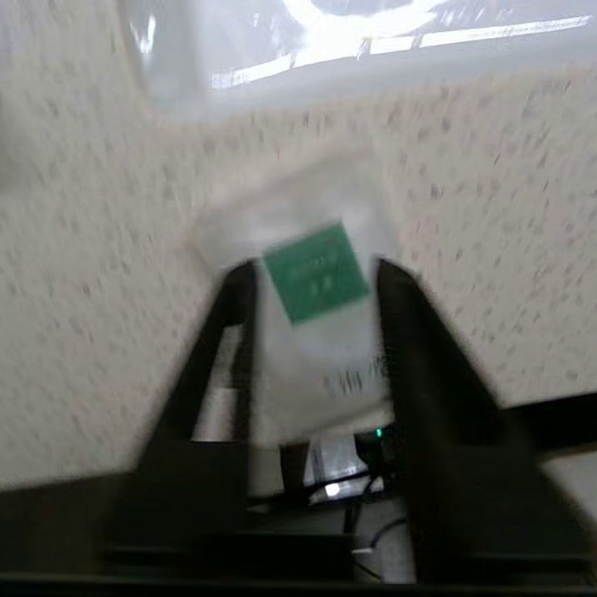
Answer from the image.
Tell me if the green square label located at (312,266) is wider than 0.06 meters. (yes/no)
No.
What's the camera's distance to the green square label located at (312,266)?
I'd estimate 0.182 meters.
